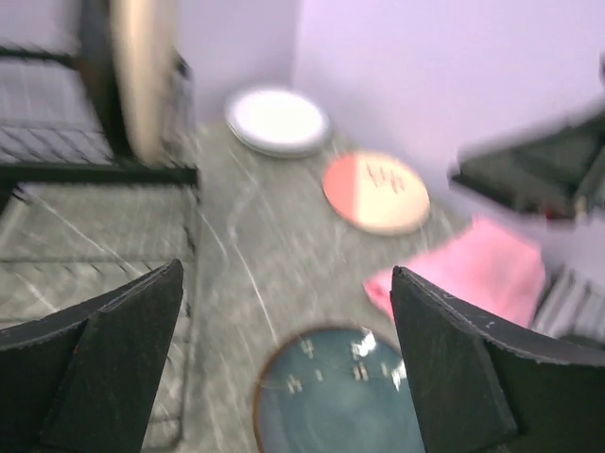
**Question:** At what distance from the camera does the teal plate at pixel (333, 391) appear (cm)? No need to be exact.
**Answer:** 46 cm

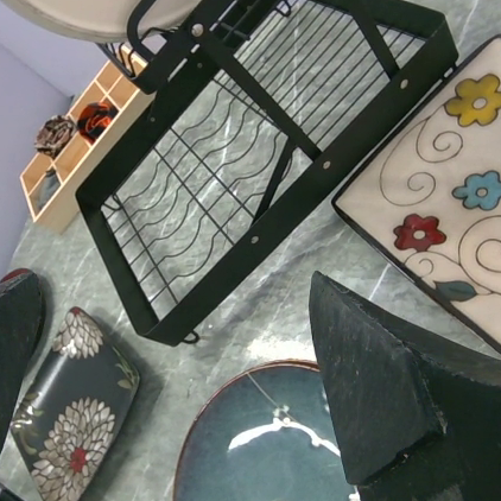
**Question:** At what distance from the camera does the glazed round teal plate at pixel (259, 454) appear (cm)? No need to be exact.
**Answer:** 39 cm

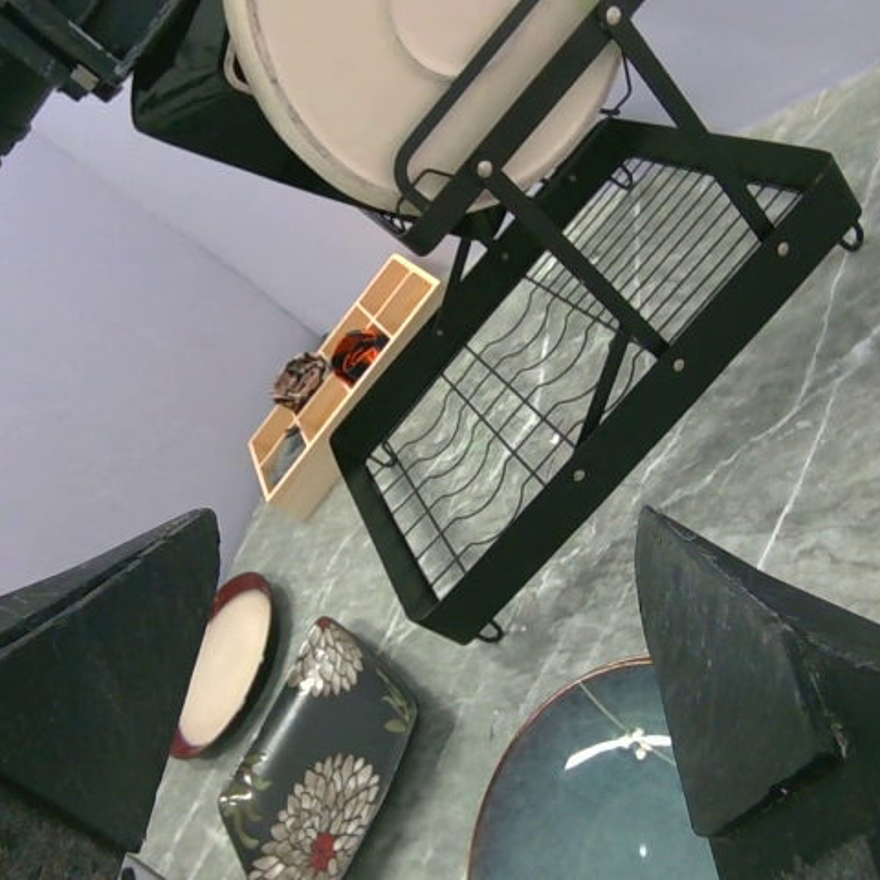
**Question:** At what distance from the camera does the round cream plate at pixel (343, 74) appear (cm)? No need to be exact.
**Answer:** 33 cm

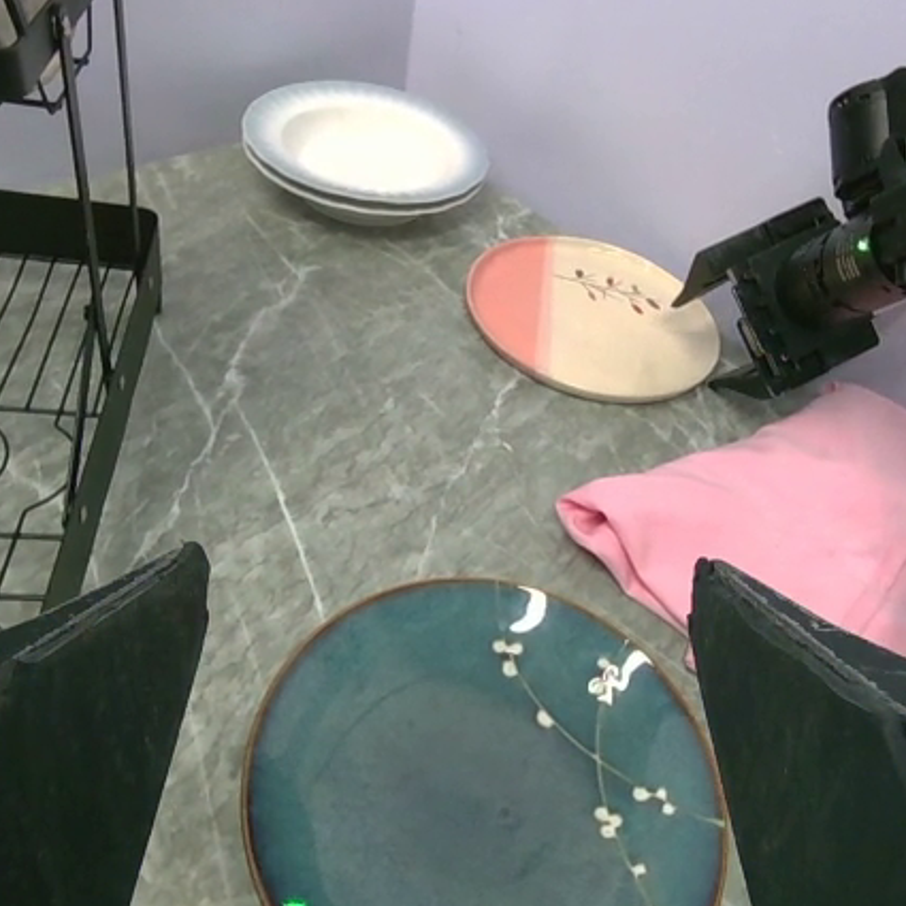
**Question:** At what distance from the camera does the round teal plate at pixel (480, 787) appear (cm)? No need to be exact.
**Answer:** 38 cm

